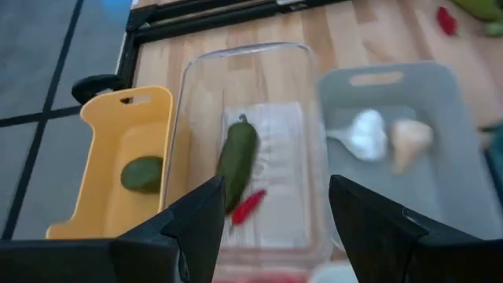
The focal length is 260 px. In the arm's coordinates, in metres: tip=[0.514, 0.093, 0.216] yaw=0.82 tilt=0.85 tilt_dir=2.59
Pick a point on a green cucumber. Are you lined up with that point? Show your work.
Green cucumber: pixel (236, 161)
Spot straight below the gripper: (304, 244)
Offset right in the image ~ -0.073 m
Offset up in the image ~ 0.096 m
Image right, in the arm's axes = (cos(yaw), sin(yaw)) = (cos(0.82), sin(0.82)) = (0.682, 0.731)
Image up, in the arm's axes = (-sin(yaw), cos(yaw)) = (-0.731, 0.682)
Move = offset right * image right + offset up * image up = -0.073 * (0.682, 0.731) + 0.096 * (-0.731, 0.682) = (-0.120, 0.012) m
New position = tip + move = (0.514, 0.093) + (-0.120, 0.012) = (0.394, 0.105) m
Length of the move = sqrt((-0.120)**2 + 0.012**2) = 0.121 m
Lined up (within 0.02 m)? 0.121 >= 0.02, so no
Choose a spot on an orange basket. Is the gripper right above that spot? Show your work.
Orange basket: pixel (118, 157)
Spot straight below the gripper: (304, 244)
Offset right in the image ~ -0.270 m
Offset up in the image ~ 0.130 m
Image right, in the arm's axes = (cos(yaw), sin(yaw)) = (cos(0.82), sin(0.82)) = (0.682, 0.731)
Image up, in the arm's axes = (-sin(yaw), cos(yaw)) = (-0.731, 0.682)
Move = offset right * image right + offset up * image up = -0.270 * (0.682, 0.731) + 0.130 * (-0.731, 0.682) = (-0.279, -0.109) m
New position = tip + move = (0.514, 0.093) + (-0.279, -0.109) = (0.235, -0.016) m
Length of the move = sqrt((-0.279)**2 + (-0.109)**2) = 0.300 m
Lined up (within 0.02 m)? 0.300 >= 0.02, so no
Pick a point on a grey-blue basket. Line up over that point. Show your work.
Grey-blue basket: pixel (392, 149)
Spot straight below the gripper: (304, 244)
Offset right in the image ~ 0.118 m
Offset up in the image ~ 0.105 m
Image right, in the arm's axes = (cos(yaw), sin(yaw)) = (cos(0.82), sin(0.82)) = (0.682, 0.731)
Image up, in the arm's axes = (-sin(yaw), cos(yaw)) = (-0.731, 0.682)
Move = offset right * image right + offset up * image up = 0.118 * (0.682, 0.731) + 0.105 * (-0.731, 0.682) = (0.004, 0.158) m
New position = tip + move = (0.514, 0.093) + (0.004, 0.158) = (0.518, 0.251) m
Length of the move = sqrt(0.004**2 + 0.158**2) = 0.158 m
Lined up to begin with (within 0.02 m)? 0.158 >= 0.02, so no
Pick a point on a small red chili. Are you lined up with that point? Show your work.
Small red chili: pixel (247, 207)
Spot straight below the gripper: (304, 244)
Offset right in the image ~ -0.064 m
Offset up in the image ~ 0.044 m
Image right, in the arm's axes = (cos(yaw), sin(yaw)) = (cos(0.82), sin(0.82)) = (0.682, 0.731)
Image up, in the arm's axes = (-sin(yaw), cos(yaw)) = (-0.731, 0.682)
Move = offset right * image right + offset up * image up = -0.064 * (0.682, 0.731) + 0.044 * (-0.731, 0.682) = (-0.076, -0.017) m
New position = tip + move = (0.514, 0.093) + (-0.076, -0.017) = (0.438, 0.076) m
Length of the move = sqrt((-0.076)**2 + (-0.017)**2) = 0.078 m
Lined up (within 0.02 m)? 0.078 >= 0.02, so no
